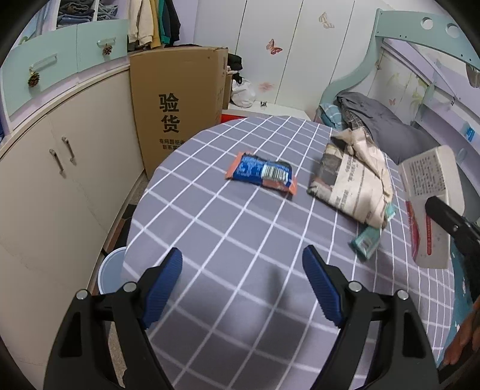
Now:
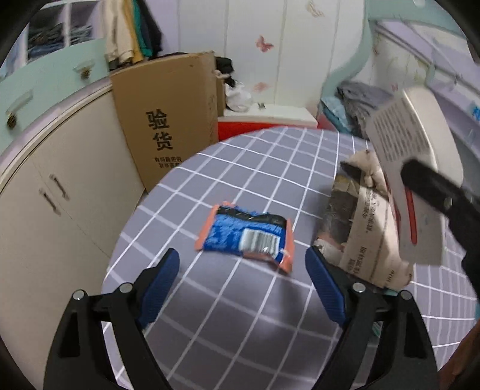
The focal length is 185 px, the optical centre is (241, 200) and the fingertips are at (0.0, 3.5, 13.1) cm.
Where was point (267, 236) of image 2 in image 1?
[280, 170]
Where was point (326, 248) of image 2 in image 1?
[319, 187]
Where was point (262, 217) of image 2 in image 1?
[275, 162]
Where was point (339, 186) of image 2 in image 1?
[329, 150]
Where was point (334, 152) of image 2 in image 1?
[326, 138]
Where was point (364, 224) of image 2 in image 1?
[346, 175]
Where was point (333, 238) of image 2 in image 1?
[324, 181]
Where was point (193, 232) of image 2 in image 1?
[222, 169]
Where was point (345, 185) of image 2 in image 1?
[333, 150]
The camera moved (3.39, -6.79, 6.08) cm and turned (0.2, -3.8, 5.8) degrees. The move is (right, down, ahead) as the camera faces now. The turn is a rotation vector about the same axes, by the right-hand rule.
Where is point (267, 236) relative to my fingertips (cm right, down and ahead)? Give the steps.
In image 1: (280, 170)
Lens distortion: small
Without the rotation = (280, 170) rotated by (-0.2, 3.8, -5.8) degrees = (290, 166)
Parallax in y = 166 - 236 = -70 px
Pixels from centre = 166 - 200 = -34 px
Depth = (focal length × move down - pixels from centre × move ahead) / parallax = (185 × (-6.79) - (-34) × 6.08) / (-70) = (-1256.15 - (-206.72)) / (-70) = -1049.43 / (-70) = 15.0 cm
Right of the camera = (x - centre x) × depth / focal length = (267 - 241) × 15.0 / 185 = 2.1 cm
Down from the camera = (y - centre y) × depth / focal length = (236 - 200) × 15.0 / 185 = 2.9 cm
From the fingertips = (right, down, depth) - fingertips = (2.1, 2.9, 15.0) - (0.0, 3.5, 13.1) = (2.1, -0.6, 1.9) cm
Between the fingers? no
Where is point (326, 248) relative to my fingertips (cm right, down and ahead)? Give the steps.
In image 1: (319, 187)
Lens distortion: too large to triangulate
Depth ≈ 14.8 cm
Right of the camera ≈ 7.6 cm
Down from the camera ≈ 4.3 cm
From the fingertips = (right, down, depth) - fingertips = (7.6, 4.3, 14.8) - (0.0, 3.5, 13.1) = (7.6, 0.8, 1.7) cm
Between the fingers? no
